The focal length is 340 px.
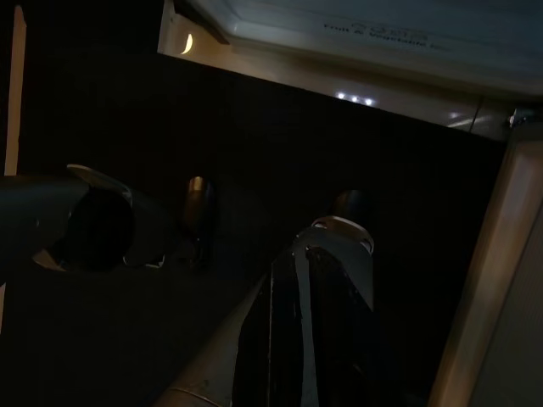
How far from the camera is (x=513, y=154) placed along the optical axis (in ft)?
1.648

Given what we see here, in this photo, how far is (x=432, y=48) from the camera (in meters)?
0.399

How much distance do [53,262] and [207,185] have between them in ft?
1.163

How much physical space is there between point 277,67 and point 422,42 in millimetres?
248

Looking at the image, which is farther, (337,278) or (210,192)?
(210,192)

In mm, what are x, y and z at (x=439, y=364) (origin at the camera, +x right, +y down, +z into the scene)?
(288, 283, 582)

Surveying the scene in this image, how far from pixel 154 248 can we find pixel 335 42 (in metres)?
0.351

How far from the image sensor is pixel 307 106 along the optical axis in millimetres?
578

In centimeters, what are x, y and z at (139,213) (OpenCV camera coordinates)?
(-14.9, 1.6, 38.6)

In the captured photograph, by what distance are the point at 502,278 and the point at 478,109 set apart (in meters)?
0.248

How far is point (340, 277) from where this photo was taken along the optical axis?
8.6cm

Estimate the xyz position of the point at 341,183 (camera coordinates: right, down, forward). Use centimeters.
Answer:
(11.9, -2.6, 58.6)

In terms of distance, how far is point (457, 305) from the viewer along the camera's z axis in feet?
1.859

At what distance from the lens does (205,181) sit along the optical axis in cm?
63.9

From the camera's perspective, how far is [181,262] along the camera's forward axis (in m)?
0.668

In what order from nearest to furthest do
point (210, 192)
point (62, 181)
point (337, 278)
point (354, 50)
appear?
point (337, 278)
point (62, 181)
point (354, 50)
point (210, 192)

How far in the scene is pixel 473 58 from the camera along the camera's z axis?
1.299 feet

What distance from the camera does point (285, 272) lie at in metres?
0.089

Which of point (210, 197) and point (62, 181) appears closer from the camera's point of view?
point (62, 181)

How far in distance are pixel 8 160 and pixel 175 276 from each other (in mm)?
439

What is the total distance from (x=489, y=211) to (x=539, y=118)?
0.157 meters

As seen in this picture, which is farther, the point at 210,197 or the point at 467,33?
the point at 210,197

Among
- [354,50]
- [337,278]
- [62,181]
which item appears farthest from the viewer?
[354,50]
